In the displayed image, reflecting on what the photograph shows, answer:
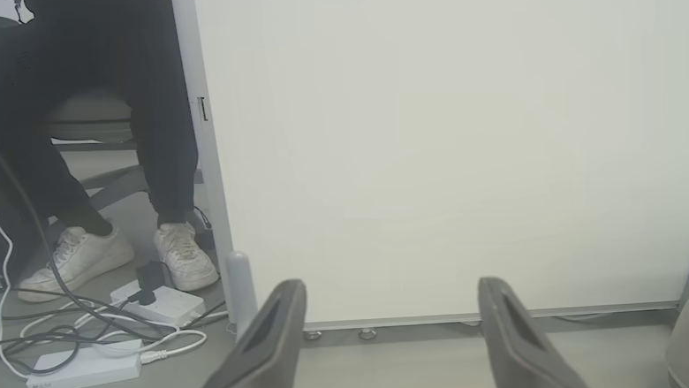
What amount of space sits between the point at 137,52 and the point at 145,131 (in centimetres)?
18.6

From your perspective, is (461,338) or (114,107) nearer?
(461,338)

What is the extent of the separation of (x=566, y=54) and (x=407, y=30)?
0.868ft

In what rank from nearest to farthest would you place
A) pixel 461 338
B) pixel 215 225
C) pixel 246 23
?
pixel 246 23, pixel 215 225, pixel 461 338

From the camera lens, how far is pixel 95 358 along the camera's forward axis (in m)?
0.892

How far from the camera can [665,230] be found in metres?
0.808

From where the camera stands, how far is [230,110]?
0.727 meters

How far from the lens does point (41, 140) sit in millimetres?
1195

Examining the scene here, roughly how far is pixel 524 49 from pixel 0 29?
1.277 metres

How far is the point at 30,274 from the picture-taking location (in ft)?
3.911

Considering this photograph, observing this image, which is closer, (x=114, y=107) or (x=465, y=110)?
(x=465, y=110)

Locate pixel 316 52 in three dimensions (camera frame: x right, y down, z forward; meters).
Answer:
(-0.039, -0.211, 0.700)

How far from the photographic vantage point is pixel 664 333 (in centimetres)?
86.9

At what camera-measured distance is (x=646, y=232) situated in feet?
2.654

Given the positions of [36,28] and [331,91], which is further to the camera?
[36,28]

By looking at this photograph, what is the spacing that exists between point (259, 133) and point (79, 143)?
2.579 ft

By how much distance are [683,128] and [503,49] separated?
387 mm

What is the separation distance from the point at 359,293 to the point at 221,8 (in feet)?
1.736

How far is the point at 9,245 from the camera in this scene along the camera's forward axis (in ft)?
3.715

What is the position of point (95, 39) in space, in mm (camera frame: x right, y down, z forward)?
(-594, -367, 1163)

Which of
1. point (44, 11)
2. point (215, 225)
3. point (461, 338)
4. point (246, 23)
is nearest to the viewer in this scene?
point (246, 23)

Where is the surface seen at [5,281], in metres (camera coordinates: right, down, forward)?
(-0.869, 0.227, 1.166)

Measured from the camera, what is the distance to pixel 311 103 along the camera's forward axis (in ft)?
2.376
